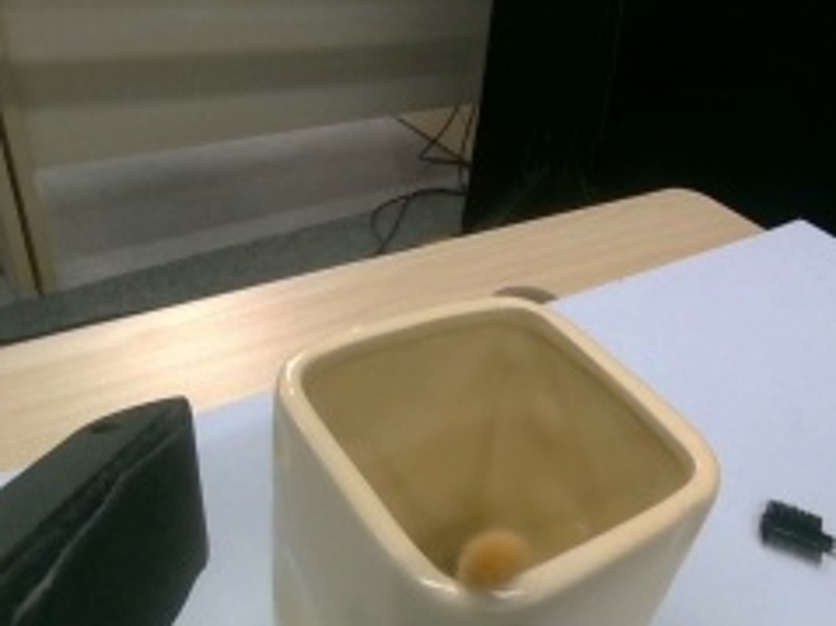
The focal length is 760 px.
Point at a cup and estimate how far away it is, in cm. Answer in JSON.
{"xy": [494, 487], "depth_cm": 23.9}
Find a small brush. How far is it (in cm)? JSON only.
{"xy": [795, 533], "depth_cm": 30.4}
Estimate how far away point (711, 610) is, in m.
0.274
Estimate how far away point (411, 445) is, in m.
0.216
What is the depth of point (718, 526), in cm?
30.6
